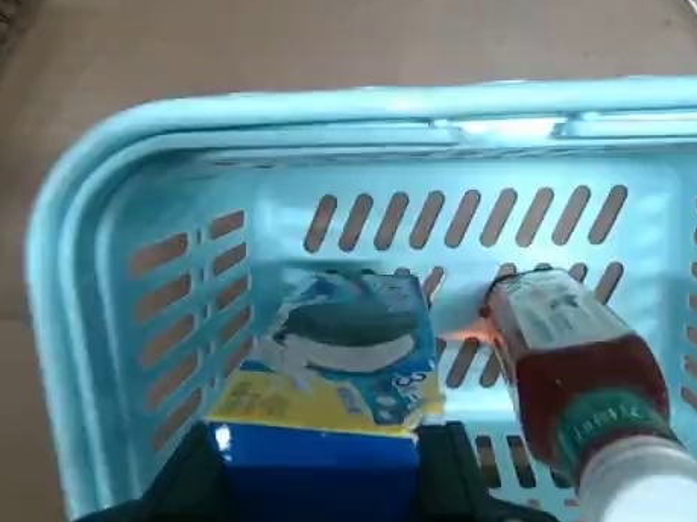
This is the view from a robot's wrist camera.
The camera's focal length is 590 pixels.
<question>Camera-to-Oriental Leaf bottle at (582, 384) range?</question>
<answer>About 22.6 cm from the camera.</answer>
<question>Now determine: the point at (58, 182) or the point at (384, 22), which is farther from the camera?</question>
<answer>Looks like the point at (384, 22).</answer>
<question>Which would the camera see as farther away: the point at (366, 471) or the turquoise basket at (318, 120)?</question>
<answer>The turquoise basket at (318, 120) is the more distant one.</answer>
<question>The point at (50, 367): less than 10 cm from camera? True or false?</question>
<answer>false</answer>
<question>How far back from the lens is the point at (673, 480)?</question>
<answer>It's about 17.0 cm away.</answer>
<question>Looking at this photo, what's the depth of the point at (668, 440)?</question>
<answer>About 18.6 cm from the camera.</answer>
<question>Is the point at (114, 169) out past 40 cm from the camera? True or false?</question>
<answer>false</answer>
